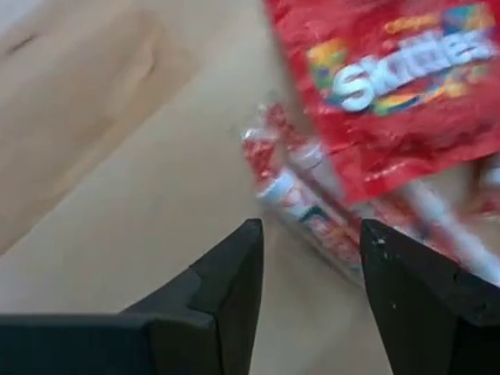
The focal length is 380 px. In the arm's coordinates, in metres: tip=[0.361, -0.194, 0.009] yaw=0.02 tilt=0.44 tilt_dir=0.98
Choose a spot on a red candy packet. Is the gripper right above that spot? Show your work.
Red candy packet: at (430, 87)
Where the gripper would land: (310, 233)
Gap right in the picture ≈ 0.035 m
Gap up in the picture ≈ 0.043 m
Picture right, in the arm's axes = (cos(yaw), sin(yaw)) = (cos(0.02), sin(0.02)) = (1.000, 0.020)
Picture up, in the arm's axes = (-sin(yaw), cos(yaw)) = (-0.020, 1.000)
Move = gap right × picture right + gap up × picture up = 0.035 × (1.000, 0.020) + 0.043 × (-0.020, 1.000) = (0.034, 0.044) m
Target = tip + move = (0.361, -0.194) + (0.034, 0.044) = (0.395, -0.150) m
Length of the move = √(0.034² + 0.044²) = 0.056 m
Lined up (within 0.02 m)? 0.056 ≥ 0.02, so no
